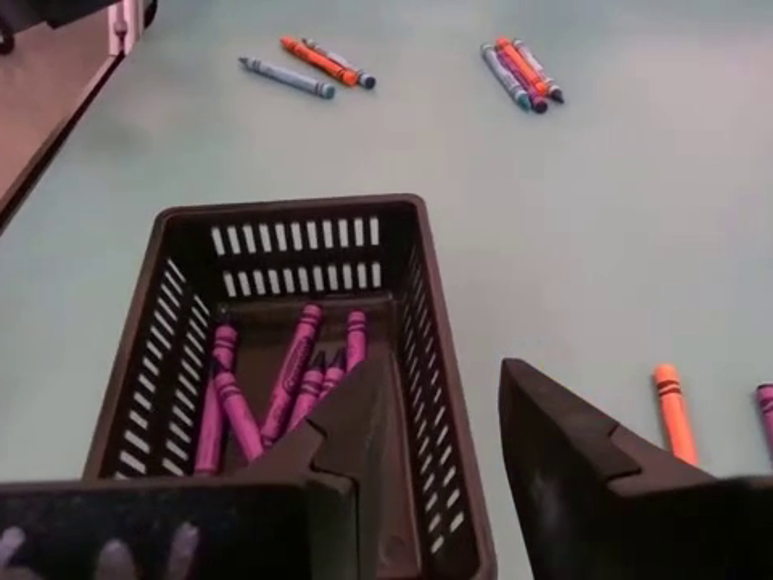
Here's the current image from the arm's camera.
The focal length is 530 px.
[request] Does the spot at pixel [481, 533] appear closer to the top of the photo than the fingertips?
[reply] No.
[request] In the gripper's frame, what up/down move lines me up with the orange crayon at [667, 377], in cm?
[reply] Down: 5.9 cm.
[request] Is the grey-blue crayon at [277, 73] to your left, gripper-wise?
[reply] Yes.
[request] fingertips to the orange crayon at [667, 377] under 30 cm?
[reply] Yes.
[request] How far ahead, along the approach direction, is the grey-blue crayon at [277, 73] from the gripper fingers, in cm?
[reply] ~31.7 cm.
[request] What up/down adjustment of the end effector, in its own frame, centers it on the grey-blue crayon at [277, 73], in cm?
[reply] Up: 7.1 cm.
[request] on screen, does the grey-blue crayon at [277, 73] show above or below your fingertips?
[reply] Above.
